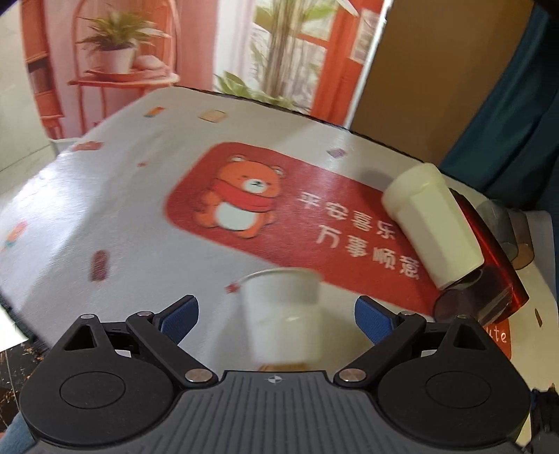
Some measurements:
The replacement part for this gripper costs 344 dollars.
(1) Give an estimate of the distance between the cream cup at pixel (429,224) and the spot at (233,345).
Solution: approx. 9.1 inches
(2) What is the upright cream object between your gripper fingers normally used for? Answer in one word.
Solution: Drinking
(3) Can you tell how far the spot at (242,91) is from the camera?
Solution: approx. 24.5 inches
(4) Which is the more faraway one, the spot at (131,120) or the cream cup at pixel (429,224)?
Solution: the spot at (131,120)
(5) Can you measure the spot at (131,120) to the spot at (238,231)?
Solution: approx. 12.3 inches
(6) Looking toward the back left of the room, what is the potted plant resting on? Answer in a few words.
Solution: A pinkish-red stand or chair
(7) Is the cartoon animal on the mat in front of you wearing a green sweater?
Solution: No, the cartoon animal's sweater is red.
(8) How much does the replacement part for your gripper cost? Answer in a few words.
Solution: 344 dollars
